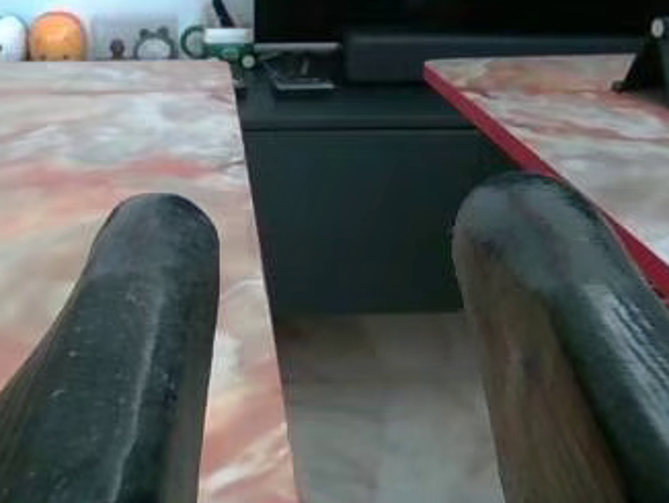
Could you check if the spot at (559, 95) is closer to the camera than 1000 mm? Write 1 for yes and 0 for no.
1

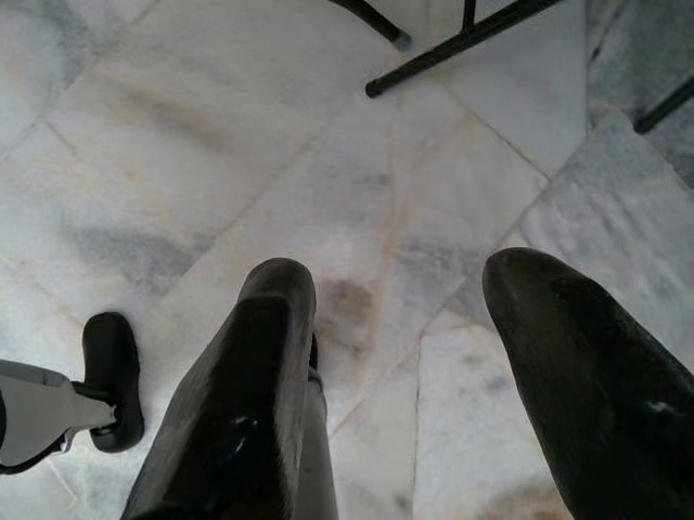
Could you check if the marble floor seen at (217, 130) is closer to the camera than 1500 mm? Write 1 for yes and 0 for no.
1

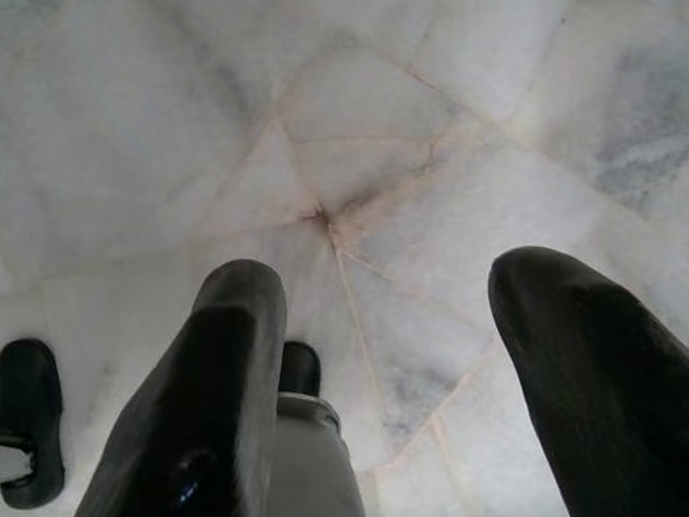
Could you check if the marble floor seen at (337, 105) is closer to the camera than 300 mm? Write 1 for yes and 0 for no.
0

